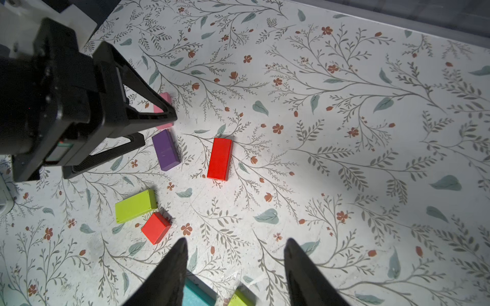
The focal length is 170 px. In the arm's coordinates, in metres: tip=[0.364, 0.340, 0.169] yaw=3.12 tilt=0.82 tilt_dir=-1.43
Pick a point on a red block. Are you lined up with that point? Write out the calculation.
Red block: at (220, 158)
Spot straight below the gripper: (257, 228)
Error right in the picture: about -0.052 m
Error up in the picture: about 0.092 m
Picture right, in the arm's axes = (cos(yaw), sin(yaw)) = (cos(3.12), sin(3.12)) = (-1.000, 0.022)
Picture up, in the arm's axes = (-sin(yaw), cos(yaw)) = (-0.022, -1.000)
Move = error right * picture right + error up * picture up = -0.052 * (-1.000, 0.022) + 0.092 * (-0.022, -1.000) = (0.050, -0.093) m
New position = tip + move = (0.364, 0.340) + (0.050, -0.093) = (0.414, 0.247) m
Length of the move = sqrt(0.050^2 + (-0.093)^2) = 0.106 m
Lined up (within 0.02 m)? 0.106 >= 0.02, so no
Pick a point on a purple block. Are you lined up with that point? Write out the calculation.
Purple block: at (164, 145)
Spot straight below the gripper: (257, 228)
Error right in the picture: about -0.149 m
Error up in the picture: about 0.117 m
Picture right, in the arm's axes = (cos(yaw), sin(yaw)) = (cos(3.12), sin(3.12)) = (-1.000, 0.022)
Picture up, in the arm's axes = (-sin(yaw), cos(yaw)) = (-0.022, -1.000)
Move = error right * picture right + error up * picture up = -0.149 * (-1.000, 0.022) + 0.117 * (-0.022, -1.000) = (0.146, -0.120) m
New position = tip + move = (0.364, 0.340) + (0.146, -0.120) = (0.510, 0.220) m
Length of the move = sqrt(0.146^2 + (-0.120)^2) = 0.189 m
Lined up (within 0.02 m)? 0.189 >= 0.02, so no
